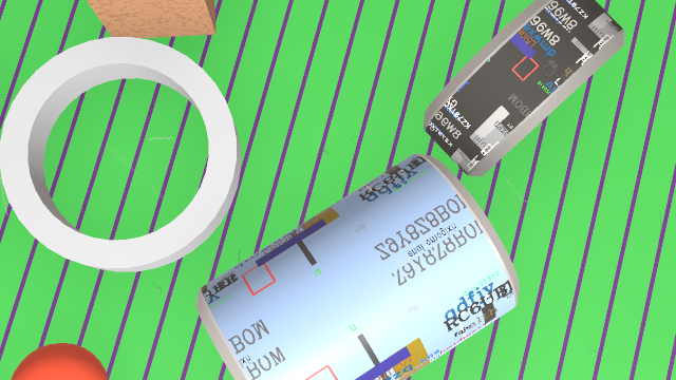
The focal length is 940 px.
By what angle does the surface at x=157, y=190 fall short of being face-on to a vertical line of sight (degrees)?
0°
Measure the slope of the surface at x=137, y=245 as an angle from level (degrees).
0°
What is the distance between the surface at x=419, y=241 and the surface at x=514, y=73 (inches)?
2.8 inches
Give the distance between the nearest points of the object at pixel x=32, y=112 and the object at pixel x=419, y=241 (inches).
0.8 inches
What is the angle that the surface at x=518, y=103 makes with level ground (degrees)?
28°
